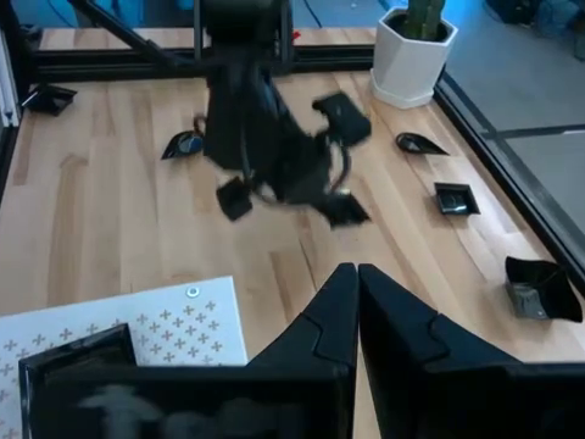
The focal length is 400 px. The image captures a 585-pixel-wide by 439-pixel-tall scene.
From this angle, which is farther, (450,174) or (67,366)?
(450,174)

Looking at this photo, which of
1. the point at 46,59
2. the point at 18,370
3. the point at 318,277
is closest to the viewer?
the point at 18,370

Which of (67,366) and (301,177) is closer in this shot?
(67,366)

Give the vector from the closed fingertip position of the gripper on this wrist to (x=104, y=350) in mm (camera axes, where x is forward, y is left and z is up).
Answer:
(160, 142, -67)

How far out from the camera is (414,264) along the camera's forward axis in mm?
526

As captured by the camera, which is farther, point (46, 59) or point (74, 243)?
point (46, 59)

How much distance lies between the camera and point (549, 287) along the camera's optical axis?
1.608 ft

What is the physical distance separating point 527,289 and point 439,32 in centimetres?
48.3

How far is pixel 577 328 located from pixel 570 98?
281.5 cm

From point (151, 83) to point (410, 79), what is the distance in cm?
46.9

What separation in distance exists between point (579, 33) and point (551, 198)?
2.151 meters

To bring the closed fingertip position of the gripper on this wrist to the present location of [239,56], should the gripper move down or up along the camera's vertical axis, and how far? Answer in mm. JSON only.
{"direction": "up", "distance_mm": 151}

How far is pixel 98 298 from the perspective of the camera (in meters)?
0.467

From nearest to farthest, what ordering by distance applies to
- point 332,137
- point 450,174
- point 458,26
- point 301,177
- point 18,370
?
point 18,370 < point 301,177 < point 332,137 < point 450,174 < point 458,26

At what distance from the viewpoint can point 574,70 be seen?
2.851 meters

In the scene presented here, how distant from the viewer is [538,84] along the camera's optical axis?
8.717 ft

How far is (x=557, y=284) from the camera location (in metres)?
0.485

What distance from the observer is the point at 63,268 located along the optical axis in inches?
19.22

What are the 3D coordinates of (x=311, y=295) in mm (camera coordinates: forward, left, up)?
(487, -24, -93)

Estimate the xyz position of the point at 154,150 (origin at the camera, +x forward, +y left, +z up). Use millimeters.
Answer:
(625, 210, 105)

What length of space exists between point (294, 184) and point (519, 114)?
2581mm

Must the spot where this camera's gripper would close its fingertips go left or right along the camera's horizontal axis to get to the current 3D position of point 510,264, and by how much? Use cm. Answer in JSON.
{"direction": "right", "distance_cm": 26.8}

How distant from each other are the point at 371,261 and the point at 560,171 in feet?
6.889

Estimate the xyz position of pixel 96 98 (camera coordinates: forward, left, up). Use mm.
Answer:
(694, 328, 205)

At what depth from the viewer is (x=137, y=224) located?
1.755 ft

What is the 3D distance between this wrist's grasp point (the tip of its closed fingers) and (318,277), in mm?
400

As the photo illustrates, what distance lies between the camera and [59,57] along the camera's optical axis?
727 millimetres
